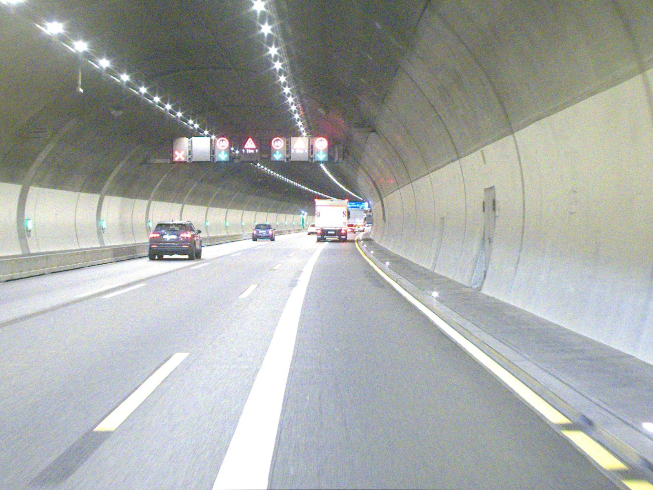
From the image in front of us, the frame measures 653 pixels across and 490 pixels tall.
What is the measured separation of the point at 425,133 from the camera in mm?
43521

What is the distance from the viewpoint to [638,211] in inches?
639

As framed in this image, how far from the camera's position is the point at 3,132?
5098 cm

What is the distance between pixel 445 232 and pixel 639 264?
94.9 ft

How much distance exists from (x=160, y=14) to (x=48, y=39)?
3.69 metres

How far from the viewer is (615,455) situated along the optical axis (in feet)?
30.5

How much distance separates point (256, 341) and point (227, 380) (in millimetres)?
4308

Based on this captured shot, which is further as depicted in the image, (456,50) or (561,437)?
(456,50)

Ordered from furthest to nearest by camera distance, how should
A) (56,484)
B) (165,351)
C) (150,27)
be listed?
(150,27), (165,351), (56,484)

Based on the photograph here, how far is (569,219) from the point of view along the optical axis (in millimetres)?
20893

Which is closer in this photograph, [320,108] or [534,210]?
[534,210]

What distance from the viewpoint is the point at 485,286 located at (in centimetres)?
2921

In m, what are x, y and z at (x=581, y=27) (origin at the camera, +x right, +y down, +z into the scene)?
(3.09, -2.62, 16.92)

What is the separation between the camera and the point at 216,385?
13.1m

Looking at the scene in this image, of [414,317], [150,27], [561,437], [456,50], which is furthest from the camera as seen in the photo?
[150,27]

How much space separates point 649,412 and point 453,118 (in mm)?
24101

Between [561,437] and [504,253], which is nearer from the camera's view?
[561,437]

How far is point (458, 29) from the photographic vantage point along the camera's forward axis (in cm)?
2514

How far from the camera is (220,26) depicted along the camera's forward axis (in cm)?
4801

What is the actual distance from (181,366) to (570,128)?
7909mm

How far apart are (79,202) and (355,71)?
1123 inches

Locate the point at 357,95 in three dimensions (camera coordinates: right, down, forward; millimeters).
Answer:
(1191, -5729, 54111)

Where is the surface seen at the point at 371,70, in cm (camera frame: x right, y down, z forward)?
(137, -525, 4225)
